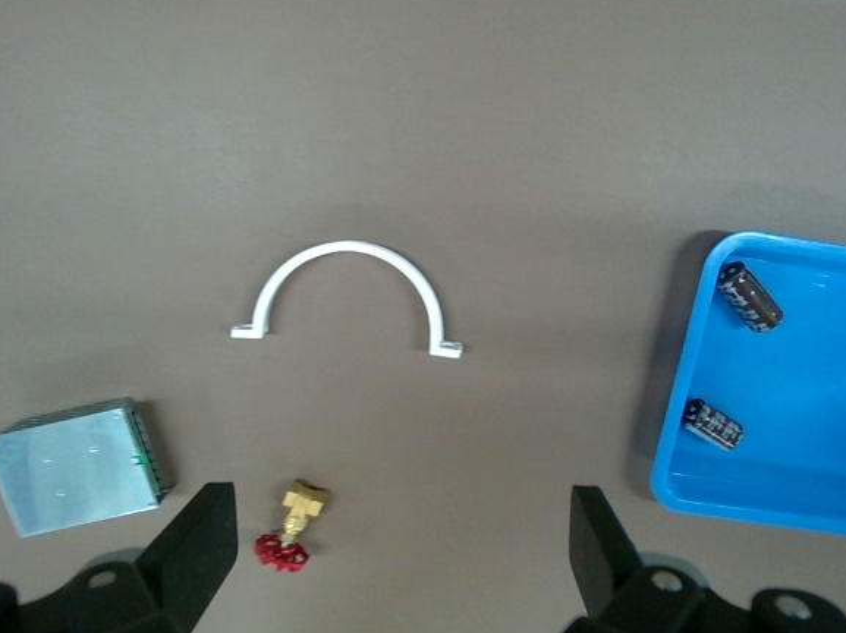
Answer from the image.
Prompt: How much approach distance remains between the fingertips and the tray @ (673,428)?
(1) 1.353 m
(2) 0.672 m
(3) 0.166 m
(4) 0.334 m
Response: 4

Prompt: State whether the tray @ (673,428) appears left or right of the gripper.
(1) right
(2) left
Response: 1

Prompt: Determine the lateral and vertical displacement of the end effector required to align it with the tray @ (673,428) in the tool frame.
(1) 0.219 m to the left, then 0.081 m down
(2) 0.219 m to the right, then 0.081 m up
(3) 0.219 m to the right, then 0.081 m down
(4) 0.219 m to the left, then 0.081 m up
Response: 3

